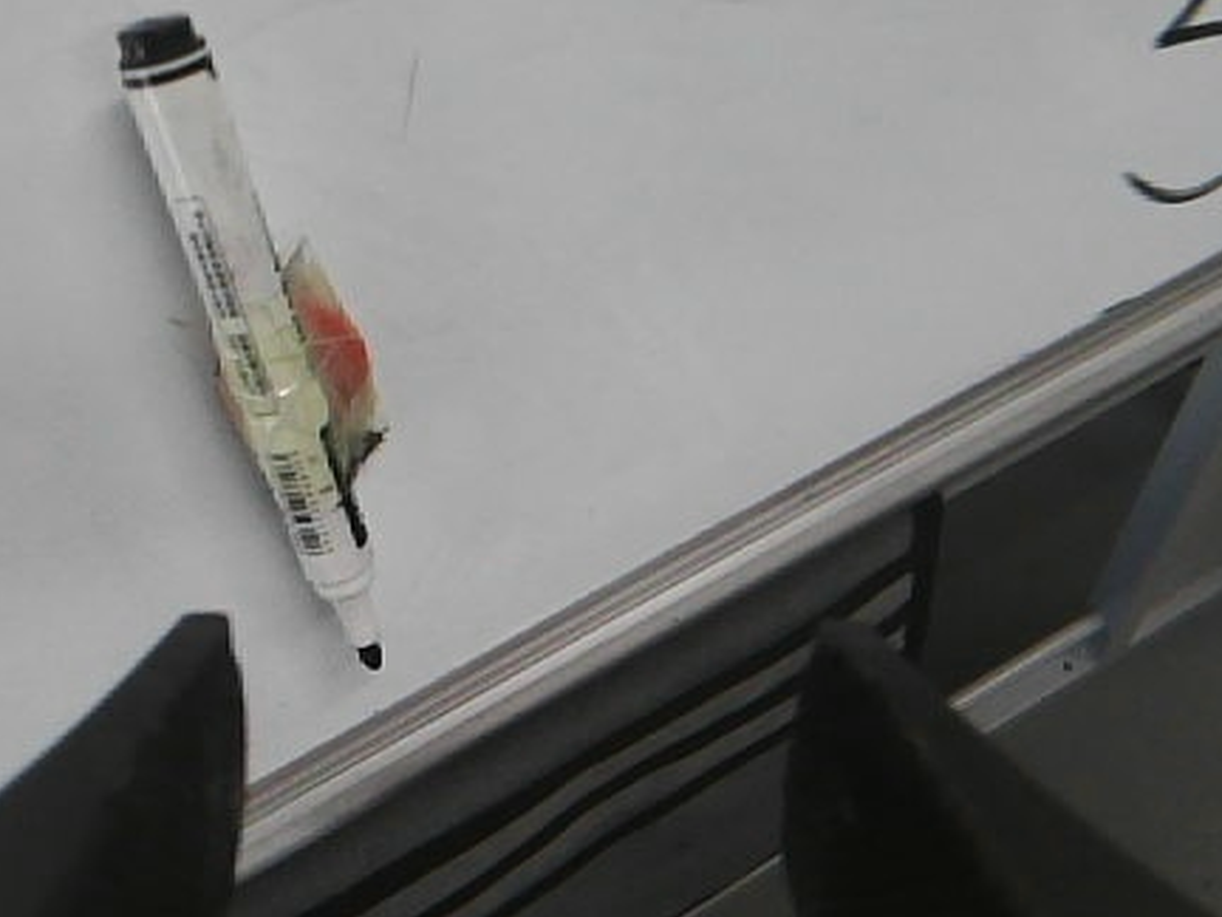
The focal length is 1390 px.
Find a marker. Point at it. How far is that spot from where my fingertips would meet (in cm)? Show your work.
Where the fingertips would meet: at (517, 716), depth ≈ 11.6 cm
Marker: at (165, 63), depth ≈ 23.2 cm
Ahead = object depth - fingertip depth = 23.2 - 11.6 = 11.6 cm
Right of the fingertips ≈ -5.9 cm
Down from the fingertips ≈ -7.5 cm
Straight-line distance = √(ahead² + right² + down²) = √(11.6² + (-5.9)² + (-7.5)²) = 15.0 cm
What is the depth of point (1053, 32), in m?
0.320
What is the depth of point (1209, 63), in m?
0.337
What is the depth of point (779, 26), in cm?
29.8
